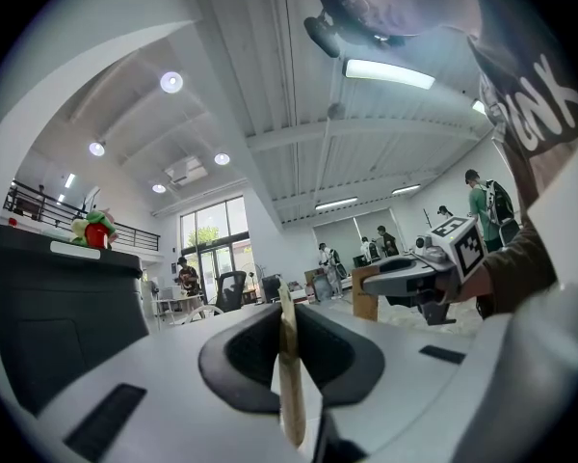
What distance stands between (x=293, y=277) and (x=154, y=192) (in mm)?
6858

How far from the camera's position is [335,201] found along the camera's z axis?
3700mm

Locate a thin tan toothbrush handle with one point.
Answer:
(291, 374)

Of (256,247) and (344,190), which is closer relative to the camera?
(344,190)

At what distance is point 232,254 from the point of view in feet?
16.660

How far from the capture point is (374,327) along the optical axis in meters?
0.059

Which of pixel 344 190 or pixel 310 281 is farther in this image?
pixel 310 281

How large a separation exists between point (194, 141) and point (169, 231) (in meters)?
3.946

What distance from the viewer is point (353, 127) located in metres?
1.642

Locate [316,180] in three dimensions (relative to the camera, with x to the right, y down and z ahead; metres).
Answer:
(0.588, -1.083, 3.000)

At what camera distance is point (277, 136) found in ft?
5.502

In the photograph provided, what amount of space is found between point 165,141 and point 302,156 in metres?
4.813

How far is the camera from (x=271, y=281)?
4.503 m

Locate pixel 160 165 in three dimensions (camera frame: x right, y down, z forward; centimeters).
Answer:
(-488.2, -256.1, 417.4)

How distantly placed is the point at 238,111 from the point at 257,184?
1.190 meters

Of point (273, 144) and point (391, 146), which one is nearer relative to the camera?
point (273, 144)

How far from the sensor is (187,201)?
5189 millimetres

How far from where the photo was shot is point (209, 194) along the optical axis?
5.312 m
